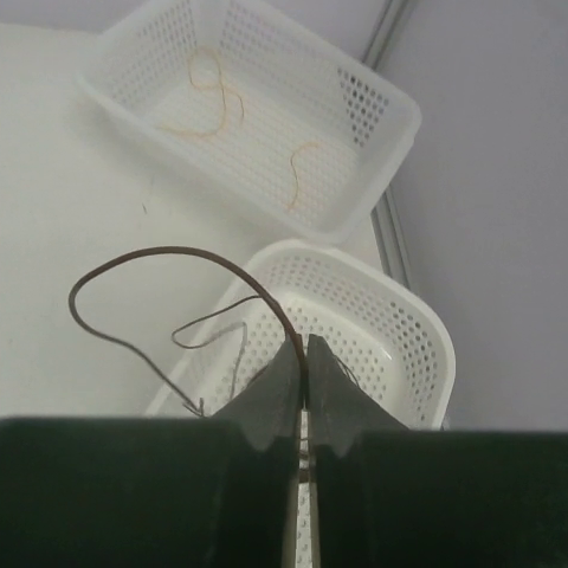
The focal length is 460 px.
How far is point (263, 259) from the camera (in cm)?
46.8
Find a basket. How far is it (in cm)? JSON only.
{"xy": [278, 124], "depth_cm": 66.2}
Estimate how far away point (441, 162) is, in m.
0.600
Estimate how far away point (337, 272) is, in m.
0.507
